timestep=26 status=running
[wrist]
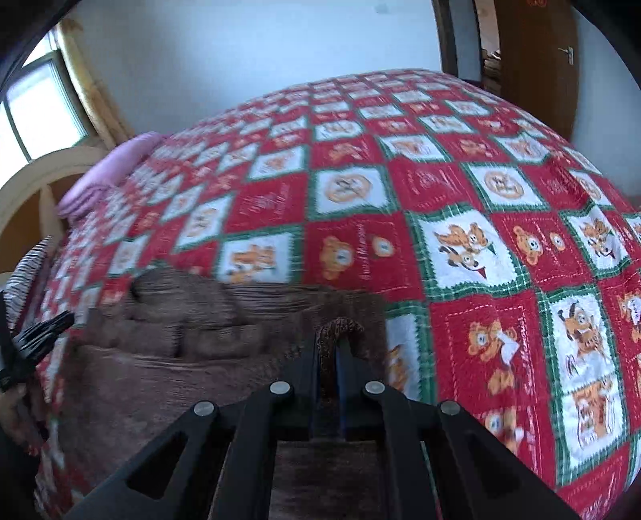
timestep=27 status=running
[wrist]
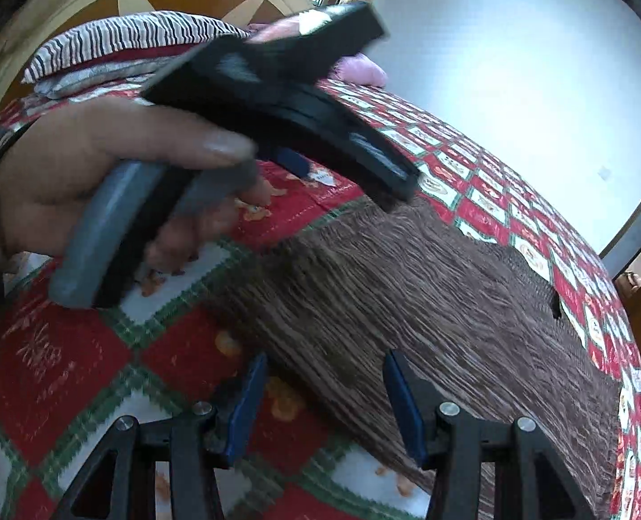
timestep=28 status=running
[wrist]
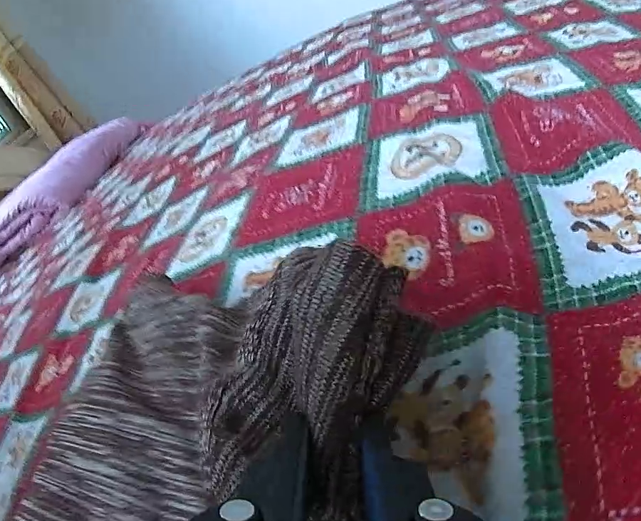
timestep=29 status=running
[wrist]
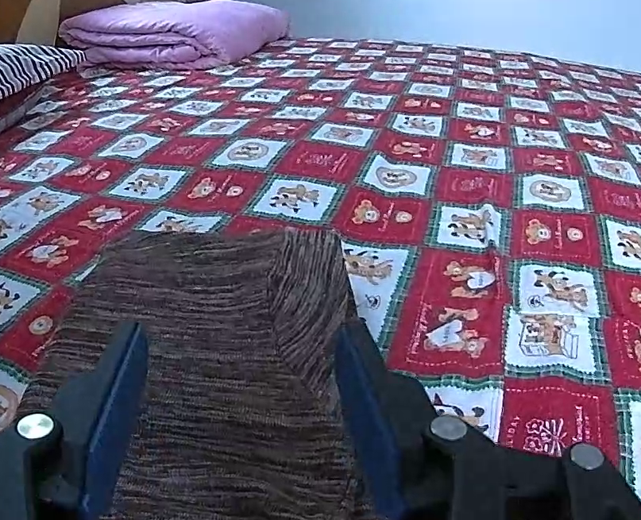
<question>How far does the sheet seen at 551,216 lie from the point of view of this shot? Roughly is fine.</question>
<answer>478 mm</answer>
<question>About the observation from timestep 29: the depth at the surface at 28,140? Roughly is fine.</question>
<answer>691 mm</answer>
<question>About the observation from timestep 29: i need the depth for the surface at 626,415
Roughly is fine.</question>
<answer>271 mm</answer>
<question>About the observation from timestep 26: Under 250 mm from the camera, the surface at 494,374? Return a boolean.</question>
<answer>true</answer>
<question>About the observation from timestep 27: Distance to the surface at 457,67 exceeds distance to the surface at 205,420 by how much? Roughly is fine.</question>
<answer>1328 mm</answer>
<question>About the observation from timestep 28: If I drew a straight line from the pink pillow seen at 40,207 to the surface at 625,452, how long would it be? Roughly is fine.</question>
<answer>1192 mm</answer>
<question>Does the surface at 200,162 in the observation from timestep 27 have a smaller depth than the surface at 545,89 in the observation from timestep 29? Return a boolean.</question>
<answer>true</answer>
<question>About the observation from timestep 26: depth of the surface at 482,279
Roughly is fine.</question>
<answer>154 mm</answer>
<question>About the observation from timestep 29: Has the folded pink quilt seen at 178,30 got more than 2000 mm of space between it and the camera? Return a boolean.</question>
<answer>false</answer>
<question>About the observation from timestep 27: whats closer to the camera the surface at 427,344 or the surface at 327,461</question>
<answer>the surface at 327,461</answer>
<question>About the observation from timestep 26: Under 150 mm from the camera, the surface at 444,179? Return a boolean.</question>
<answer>false</answer>
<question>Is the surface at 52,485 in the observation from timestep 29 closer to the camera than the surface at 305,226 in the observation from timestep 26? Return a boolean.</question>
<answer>true</answer>
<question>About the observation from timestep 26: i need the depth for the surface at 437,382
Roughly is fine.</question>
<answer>126 mm</answer>
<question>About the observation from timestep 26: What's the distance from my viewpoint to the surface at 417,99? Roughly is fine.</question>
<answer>406 mm</answer>
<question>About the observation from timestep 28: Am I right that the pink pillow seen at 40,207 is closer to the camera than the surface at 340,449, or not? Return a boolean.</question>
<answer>false</answer>
